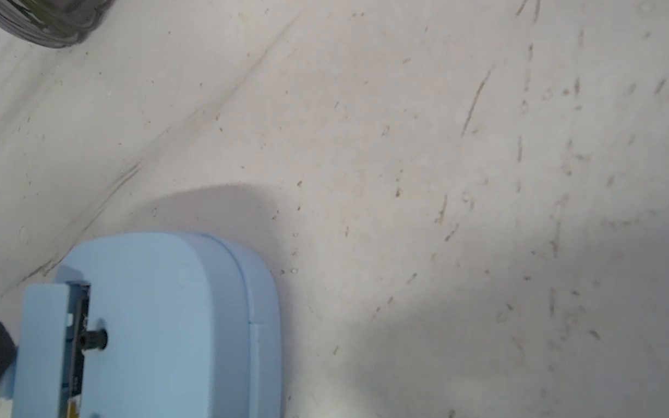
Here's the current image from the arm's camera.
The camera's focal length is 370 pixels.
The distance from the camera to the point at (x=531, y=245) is 11 cm.
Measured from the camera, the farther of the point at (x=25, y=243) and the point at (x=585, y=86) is the point at (x=25, y=243).
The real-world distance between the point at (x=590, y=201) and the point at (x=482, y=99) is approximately 4 cm.
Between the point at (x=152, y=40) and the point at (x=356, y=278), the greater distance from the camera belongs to the point at (x=152, y=40).
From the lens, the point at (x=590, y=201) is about 11 cm away.
